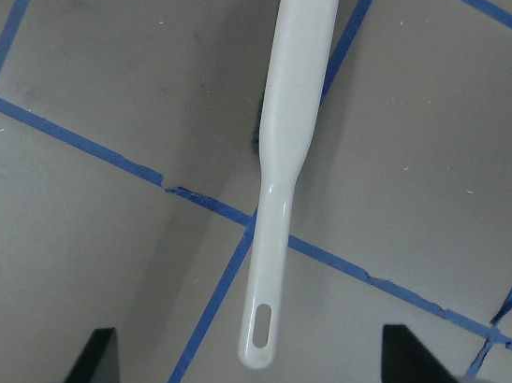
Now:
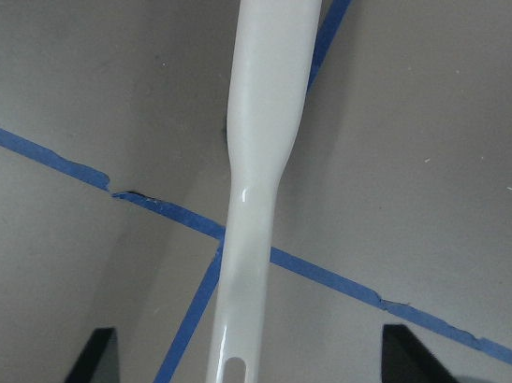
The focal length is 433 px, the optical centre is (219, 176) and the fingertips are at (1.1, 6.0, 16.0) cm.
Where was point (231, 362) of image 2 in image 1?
[261, 307]
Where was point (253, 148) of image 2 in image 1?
[278, 156]
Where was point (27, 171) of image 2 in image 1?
[101, 170]
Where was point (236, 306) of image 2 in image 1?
[264, 269]
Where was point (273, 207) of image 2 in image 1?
[291, 200]
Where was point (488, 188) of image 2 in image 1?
[452, 191]
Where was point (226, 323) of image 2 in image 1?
[257, 282]
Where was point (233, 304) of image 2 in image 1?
[262, 269]
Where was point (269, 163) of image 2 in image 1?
[289, 168]
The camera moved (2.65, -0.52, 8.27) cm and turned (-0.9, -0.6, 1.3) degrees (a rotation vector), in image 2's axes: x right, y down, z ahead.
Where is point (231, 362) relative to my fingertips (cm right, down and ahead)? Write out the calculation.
Match in image 1: (261, 307)
Lens distortion: small
Without the rotation = (261, 307) rotated by (0.9, 0.6, -1.3) degrees = (268, 299)
Shift in y = 299 - 362 = -63 px
Pixels from centre = 299 - 176 = 123 px
Depth = (focal length * move down - pixels from centre * move ahead) / shift = (433 * (-0.52) - 123 * 8.27) / (-63) = (-225.16 - 1017.21) / (-63) = -1242.37 / (-63) = 19.7 cm
Right of the camera = (x - centre x) * depth / focal length = (231 - 219) * 19.7 / 433 = 0.5 cm
Down from the camera = (y - centre y) * depth / focal length = (362 - 176) * 19.7 / 433 = 8.5 cm
Offset = (right, down, depth) - fingertips = (0.5, 8.5, 19.7) - (1.1, 6.0, 16.0) = (-0.6, 2.5, 3.7) cm
If I closed now, would that point be between the fingertips? no
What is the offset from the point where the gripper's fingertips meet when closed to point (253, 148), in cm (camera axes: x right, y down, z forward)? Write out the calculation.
Match in image 1: (278, 156)
Lens distortion: small
Without the rotation = (278, 156) rotated by (0.9, 0.6, -1.3) degrees = (282, 148)
Shift in x = 282 - 253 = 29 px
Pixels from centre = 282 - 219 = 63 px
Depth = (focal length * move right - pixels from centre * move ahead) / shift = (433 * 2.65 - 63 * 8.27) / 29 = (1147.45 - 521.01) / 29 = 626.44 / 29 = 21.6 cm
Right of the camera = (x - centre x) * depth / focal length = (253 - 219) * 21.6 / 433 = 1.7 cm
Down from the camera = (y - centre y) * depth / focal length = (148 - 176) * 21.6 / 433 = -1.4 cm
Offset = (right, down, depth) - fingertips = (1.7, -1.4, 21.6) - (1.1, 6.0, 16.0) = (0.6, -7.4, 5.6) cm
If I closed now, would that point be between the fingertips? no
